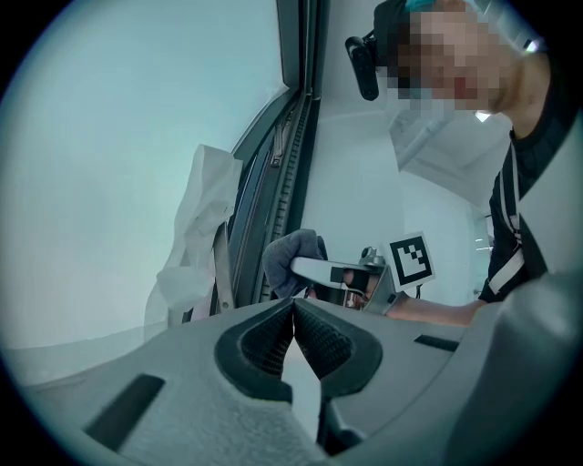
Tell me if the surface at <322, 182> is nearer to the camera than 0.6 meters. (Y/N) Y
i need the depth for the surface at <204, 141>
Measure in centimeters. 18.9 centimeters
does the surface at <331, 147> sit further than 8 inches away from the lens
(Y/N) Y
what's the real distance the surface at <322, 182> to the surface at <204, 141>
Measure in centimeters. 26.3 centimeters
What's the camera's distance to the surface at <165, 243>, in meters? 0.164 meters
